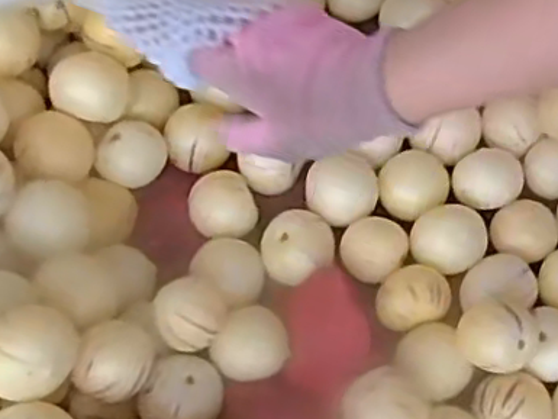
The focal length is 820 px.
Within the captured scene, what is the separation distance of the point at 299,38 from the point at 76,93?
186 mm

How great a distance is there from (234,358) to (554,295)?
214 mm

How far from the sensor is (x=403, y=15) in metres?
0.629

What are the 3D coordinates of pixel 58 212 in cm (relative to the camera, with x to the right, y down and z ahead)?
(-13.5, 0.2, 52.3)

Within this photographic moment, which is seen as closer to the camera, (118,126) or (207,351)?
(207,351)

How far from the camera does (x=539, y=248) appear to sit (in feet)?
1.817

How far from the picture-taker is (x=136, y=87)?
1.908 feet

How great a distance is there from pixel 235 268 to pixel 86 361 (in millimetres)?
118

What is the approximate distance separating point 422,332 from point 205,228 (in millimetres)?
162

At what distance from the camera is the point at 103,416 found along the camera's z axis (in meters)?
0.500

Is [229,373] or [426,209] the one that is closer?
[229,373]

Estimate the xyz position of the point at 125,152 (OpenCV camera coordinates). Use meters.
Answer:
(-0.103, -0.038, 0.569)

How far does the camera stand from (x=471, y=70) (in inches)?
15.00

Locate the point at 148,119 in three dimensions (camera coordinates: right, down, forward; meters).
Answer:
(-0.090, -0.063, 0.587)

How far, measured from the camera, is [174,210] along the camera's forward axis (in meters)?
0.597

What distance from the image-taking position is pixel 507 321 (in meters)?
0.488

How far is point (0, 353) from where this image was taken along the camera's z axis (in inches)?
17.38

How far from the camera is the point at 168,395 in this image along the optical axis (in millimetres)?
493

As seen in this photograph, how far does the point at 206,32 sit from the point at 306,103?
6.6 cm

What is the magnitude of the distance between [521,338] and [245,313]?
0.566 feet
